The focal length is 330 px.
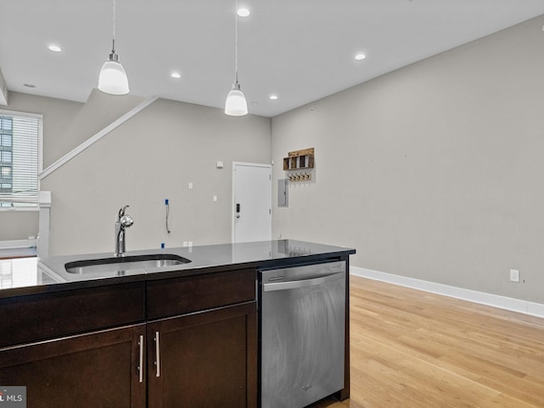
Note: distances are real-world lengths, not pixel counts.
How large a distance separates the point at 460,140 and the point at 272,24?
2.63 meters

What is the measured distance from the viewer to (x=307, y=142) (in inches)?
254

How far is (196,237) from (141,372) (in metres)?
5.37

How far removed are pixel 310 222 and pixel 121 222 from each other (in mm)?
4875

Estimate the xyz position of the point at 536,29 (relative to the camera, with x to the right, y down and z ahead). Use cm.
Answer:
(275, -182, 351)

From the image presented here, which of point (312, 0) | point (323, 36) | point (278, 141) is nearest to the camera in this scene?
point (312, 0)

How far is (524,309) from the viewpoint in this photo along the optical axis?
3.58m

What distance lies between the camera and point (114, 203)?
18.9 ft

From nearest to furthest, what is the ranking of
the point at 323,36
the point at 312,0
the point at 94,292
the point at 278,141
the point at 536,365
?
1. the point at 94,292
2. the point at 536,365
3. the point at 312,0
4. the point at 323,36
5. the point at 278,141

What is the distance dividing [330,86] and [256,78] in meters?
1.25

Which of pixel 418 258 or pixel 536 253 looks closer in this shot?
pixel 536 253

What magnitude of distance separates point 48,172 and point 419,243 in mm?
5573

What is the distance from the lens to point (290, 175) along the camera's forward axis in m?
6.86

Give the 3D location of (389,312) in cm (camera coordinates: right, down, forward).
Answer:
(125, 116, 356)

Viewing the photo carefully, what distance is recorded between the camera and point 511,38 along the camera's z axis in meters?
3.70

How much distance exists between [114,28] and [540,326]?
5290 mm

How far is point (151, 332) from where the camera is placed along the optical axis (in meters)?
1.33

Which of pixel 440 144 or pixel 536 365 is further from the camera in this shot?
pixel 440 144

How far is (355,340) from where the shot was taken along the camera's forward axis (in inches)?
112

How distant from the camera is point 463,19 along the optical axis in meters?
3.56

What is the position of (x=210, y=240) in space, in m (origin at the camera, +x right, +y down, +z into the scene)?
(-1.25, 0.74, 6.74)

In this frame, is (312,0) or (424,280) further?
(424,280)

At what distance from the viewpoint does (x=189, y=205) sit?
21.3 ft
